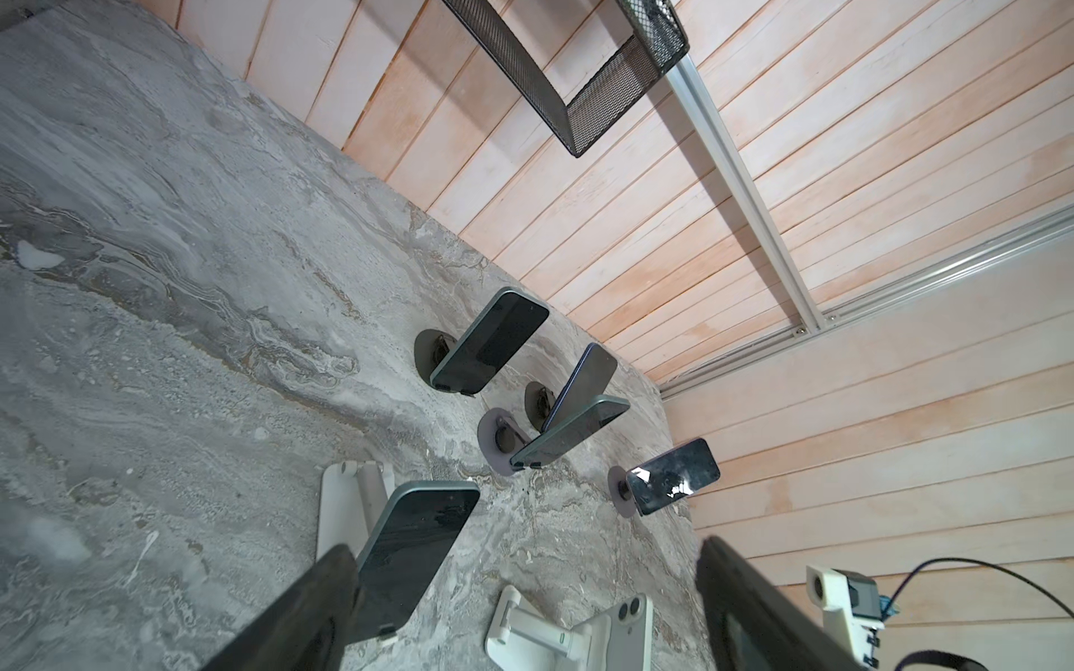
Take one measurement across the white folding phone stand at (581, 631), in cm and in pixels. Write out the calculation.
True size ~ 15.8 cm
Edge pixels: (490, 627), (651, 635)
Size in the image = sqrt((651 - 490)**2 + (635 - 627)**2) = 161 px
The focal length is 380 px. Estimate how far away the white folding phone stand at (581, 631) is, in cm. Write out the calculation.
Distance = focal length * true size / size in the image = 380 * 15.8 / 161 = 37.3 cm
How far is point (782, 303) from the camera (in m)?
0.834
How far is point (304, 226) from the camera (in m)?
0.424
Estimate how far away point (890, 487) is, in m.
0.689
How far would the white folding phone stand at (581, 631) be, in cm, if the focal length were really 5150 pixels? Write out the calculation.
Distance = focal length * true size / size in the image = 5150 * 15.8 / 161 = 505.4 cm
